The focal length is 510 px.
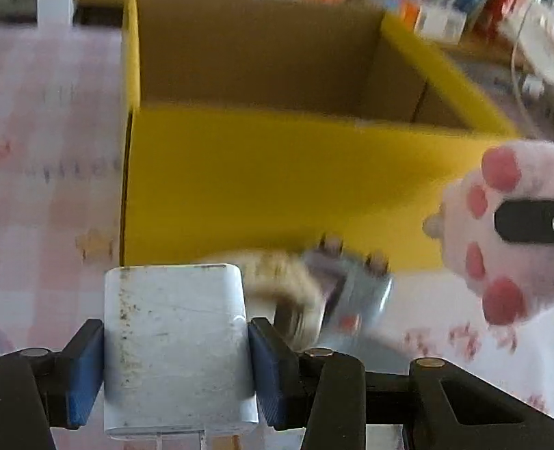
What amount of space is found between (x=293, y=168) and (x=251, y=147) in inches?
1.04

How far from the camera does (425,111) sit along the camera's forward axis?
1.276 ft

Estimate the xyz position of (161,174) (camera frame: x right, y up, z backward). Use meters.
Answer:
(-0.056, 0.024, -0.241)

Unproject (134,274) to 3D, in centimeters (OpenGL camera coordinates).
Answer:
(-4.1, -1.4, -14.2)

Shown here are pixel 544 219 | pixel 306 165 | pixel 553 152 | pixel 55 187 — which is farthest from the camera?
pixel 55 187

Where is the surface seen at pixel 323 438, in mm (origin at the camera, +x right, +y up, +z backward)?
(8, -32, -73)

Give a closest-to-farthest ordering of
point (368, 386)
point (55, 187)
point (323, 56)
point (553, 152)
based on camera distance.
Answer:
1. point (368, 386)
2. point (553, 152)
3. point (55, 187)
4. point (323, 56)

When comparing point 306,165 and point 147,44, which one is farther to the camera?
point 147,44

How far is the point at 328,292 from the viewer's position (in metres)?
0.284

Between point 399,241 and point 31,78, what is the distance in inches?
14.10

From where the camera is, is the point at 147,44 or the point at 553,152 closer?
the point at 553,152

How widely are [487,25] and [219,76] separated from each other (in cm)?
50.9

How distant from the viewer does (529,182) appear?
20.3cm

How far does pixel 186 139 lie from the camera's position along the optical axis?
230mm

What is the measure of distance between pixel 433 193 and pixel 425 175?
0.69 inches

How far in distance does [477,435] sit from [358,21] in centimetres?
41.3

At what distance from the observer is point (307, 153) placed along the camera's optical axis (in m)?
0.249

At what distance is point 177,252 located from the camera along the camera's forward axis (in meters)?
0.281

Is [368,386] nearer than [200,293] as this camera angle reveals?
Yes

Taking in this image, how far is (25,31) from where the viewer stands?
19.50 inches

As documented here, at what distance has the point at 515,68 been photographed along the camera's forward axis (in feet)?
2.117

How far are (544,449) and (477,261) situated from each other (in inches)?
6.52

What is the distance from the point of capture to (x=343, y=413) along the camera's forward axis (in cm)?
8.0
